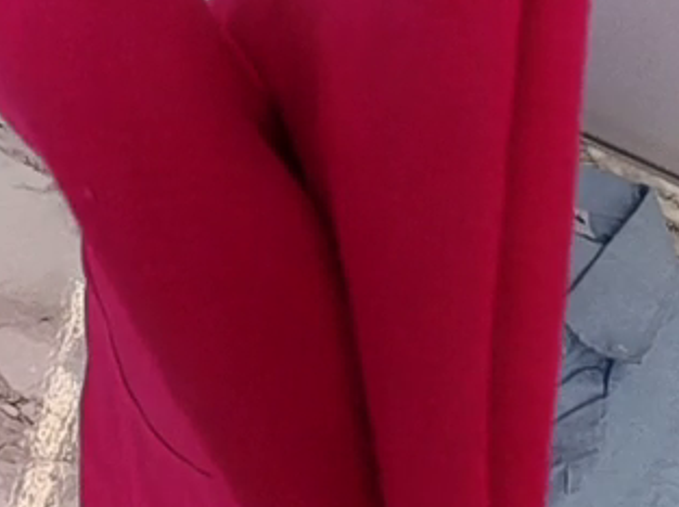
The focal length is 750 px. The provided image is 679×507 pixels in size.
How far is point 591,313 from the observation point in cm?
32.7

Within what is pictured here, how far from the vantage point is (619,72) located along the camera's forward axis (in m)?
0.354

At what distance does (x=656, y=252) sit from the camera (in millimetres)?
354

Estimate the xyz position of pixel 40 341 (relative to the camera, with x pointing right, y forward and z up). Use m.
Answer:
(-0.122, 0.288, -0.037)

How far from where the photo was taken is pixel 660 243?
1.177 ft

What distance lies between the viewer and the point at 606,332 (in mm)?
325

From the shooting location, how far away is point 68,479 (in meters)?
0.278

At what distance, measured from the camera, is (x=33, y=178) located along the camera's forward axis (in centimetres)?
30.1

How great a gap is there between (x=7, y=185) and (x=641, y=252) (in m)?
0.297

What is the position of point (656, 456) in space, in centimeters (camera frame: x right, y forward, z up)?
(14.4, 31.8, -9.7)

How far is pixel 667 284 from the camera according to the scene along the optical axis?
34.8cm

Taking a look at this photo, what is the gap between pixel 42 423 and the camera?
0.920 feet

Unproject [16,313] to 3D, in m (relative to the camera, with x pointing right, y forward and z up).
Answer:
(-0.132, 0.287, -0.026)
